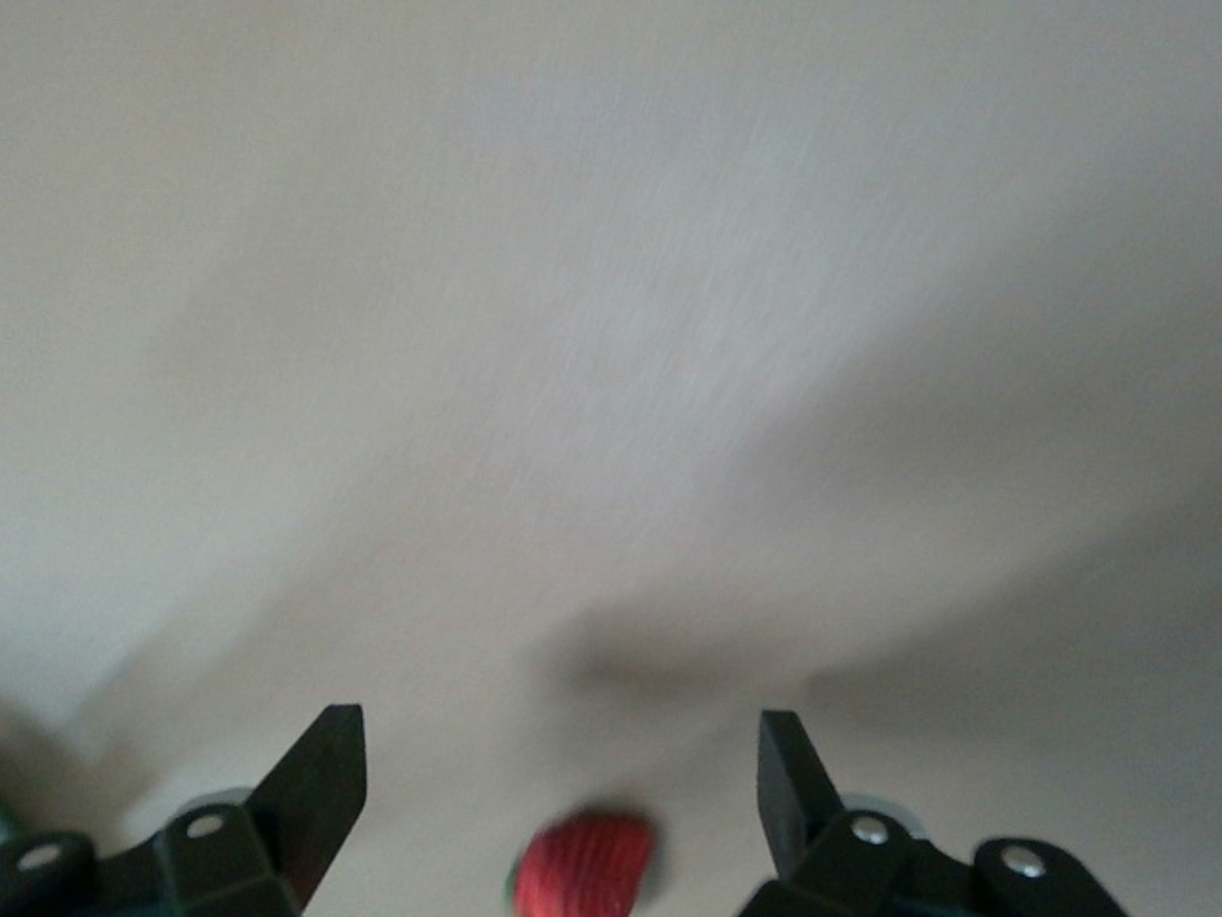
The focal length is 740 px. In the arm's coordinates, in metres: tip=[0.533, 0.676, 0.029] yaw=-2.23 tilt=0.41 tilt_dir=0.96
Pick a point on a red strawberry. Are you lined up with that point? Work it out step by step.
Red strawberry: pixel (583, 864)
Where the gripper would land: (623, 673)
Error right in the picture ≈ -0.007 m
Error up in the picture ≈ -0.050 m
Picture right, in the arm's axes = (cos(yaw), sin(yaw)) = (cos(-2.23), sin(-2.23)) = (-0.612, -0.790)
Picture up, in the arm's axes = (-sin(yaw), cos(yaw)) = (0.790, -0.612)
Move = error right · picture right + error up · picture up = -0.007 · (-0.612, -0.790) + (-0.050) · (0.790, -0.612) = (-0.035, 0.036) m
Target = tip + move = (0.533, 0.676) + (-0.035, 0.036) = (0.498, 0.712) m
Length of the move = √((-0.035)² + 0.036²) = 0.050 m
Lined up (within 0.02 m)? 0.050 ≥ 0.02, so no
